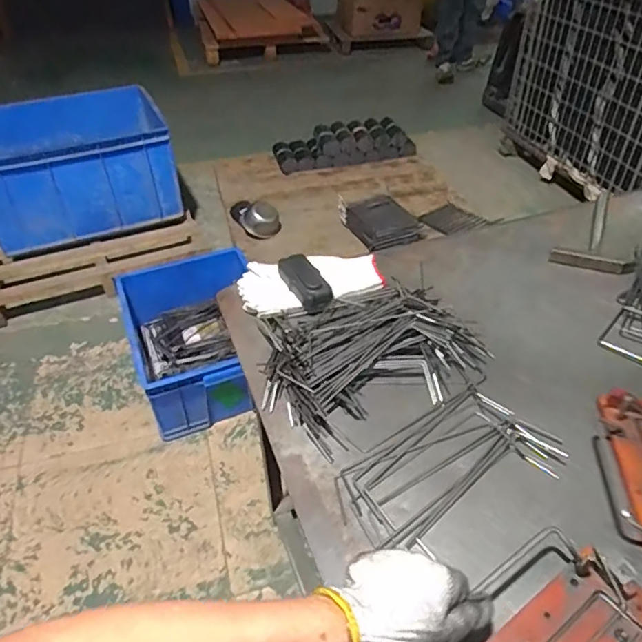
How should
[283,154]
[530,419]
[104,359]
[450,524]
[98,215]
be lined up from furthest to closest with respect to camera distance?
[283,154] > [98,215] > [104,359] > [530,419] > [450,524]

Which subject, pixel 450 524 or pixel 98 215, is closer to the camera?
pixel 450 524

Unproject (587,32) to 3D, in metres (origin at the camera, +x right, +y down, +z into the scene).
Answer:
(1.056, -1.144, 2.110)

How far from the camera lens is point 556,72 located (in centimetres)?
231.1

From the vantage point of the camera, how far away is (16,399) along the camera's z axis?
5.353ft

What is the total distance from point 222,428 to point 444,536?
1074 millimetres

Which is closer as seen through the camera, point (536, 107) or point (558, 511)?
point (558, 511)

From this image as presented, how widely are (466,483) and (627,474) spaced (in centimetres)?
16.8

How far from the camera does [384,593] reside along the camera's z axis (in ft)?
1.310

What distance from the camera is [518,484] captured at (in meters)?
0.568

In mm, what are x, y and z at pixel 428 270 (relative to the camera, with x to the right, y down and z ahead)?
(171, -80, 842)

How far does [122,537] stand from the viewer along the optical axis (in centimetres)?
128.8

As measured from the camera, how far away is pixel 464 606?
424 millimetres

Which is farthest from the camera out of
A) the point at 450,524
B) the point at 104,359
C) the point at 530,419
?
the point at 104,359

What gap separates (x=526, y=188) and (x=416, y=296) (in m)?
1.992

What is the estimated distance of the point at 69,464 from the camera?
145.3 cm

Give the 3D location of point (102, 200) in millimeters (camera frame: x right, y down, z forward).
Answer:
(-808, -445, 1970)

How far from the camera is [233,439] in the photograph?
149.3cm

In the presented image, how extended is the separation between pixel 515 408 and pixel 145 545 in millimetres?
1008

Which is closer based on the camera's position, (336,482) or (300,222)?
(336,482)

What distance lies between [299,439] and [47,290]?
1.656 m

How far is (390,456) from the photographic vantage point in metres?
0.599

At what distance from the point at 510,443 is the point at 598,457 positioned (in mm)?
92
